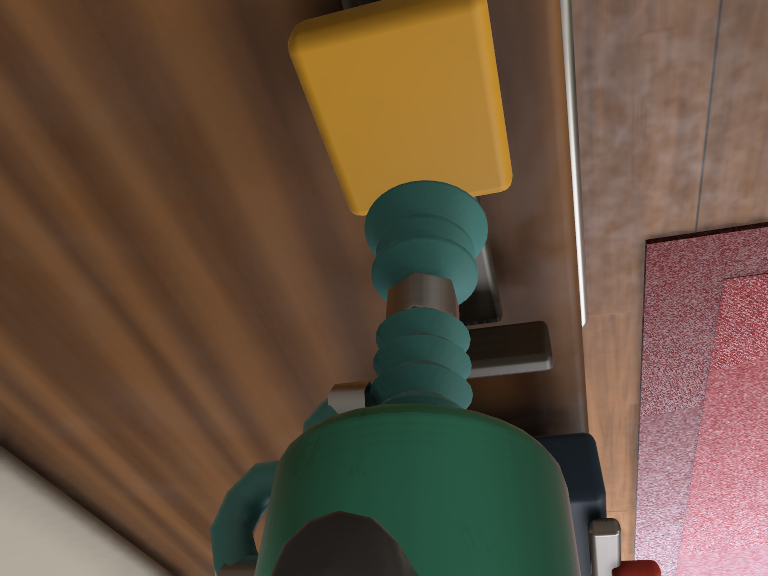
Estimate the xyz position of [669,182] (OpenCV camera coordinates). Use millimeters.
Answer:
(621, -230, 1329)

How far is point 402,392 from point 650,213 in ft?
4.745

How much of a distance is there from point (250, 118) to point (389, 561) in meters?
0.178

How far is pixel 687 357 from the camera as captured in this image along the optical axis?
171.5cm

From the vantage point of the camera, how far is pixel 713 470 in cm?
213.0

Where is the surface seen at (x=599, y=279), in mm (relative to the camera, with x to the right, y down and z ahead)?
(547, -22, 1549)

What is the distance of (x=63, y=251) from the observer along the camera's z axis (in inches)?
9.98

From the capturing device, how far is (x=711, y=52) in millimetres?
1123

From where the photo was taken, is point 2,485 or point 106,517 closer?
point 2,485

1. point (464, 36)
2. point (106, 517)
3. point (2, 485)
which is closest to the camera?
point (464, 36)

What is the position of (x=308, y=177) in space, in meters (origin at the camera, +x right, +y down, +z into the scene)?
(-0.027, -0.040, 0.218)

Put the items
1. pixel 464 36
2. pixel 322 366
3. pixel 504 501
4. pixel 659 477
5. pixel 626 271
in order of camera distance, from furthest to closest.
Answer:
pixel 659 477 → pixel 626 271 → pixel 322 366 → pixel 464 36 → pixel 504 501

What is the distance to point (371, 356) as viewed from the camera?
29.0cm

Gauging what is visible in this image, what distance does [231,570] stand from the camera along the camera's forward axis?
0.263 ft

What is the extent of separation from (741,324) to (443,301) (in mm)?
1762

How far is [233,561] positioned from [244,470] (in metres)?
0.316

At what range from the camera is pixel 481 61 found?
14.9 cm

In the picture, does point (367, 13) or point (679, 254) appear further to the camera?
point (679, 254)

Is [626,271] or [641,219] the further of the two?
[626,271]

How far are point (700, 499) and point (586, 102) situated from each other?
5.787ft

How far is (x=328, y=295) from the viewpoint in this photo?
0.262 meters

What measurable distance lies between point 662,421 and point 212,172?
2.025 meters

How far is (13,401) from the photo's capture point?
0.341m
